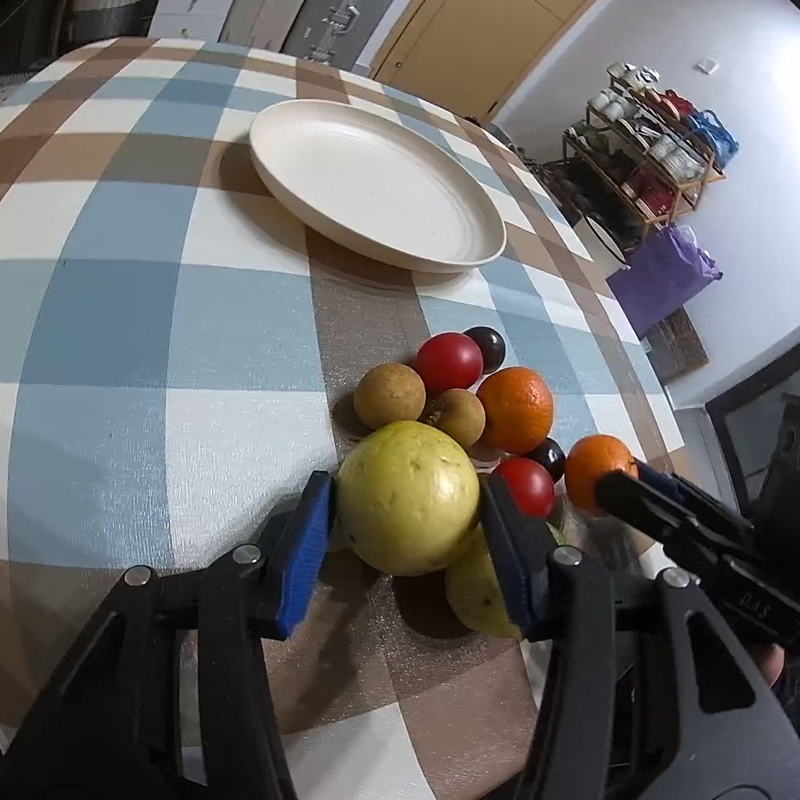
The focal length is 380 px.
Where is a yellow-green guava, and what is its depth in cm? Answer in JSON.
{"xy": [407, 497], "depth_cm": 10.3}
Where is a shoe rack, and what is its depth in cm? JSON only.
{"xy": [646, 156], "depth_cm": 109.7}
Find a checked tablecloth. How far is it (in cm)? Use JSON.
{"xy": [108, 306], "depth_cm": 12.0}
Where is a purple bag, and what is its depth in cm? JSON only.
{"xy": [661, 274], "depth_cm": 111.8}
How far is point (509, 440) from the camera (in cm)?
16.8
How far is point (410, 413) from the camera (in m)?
0.146
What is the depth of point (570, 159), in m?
1.540
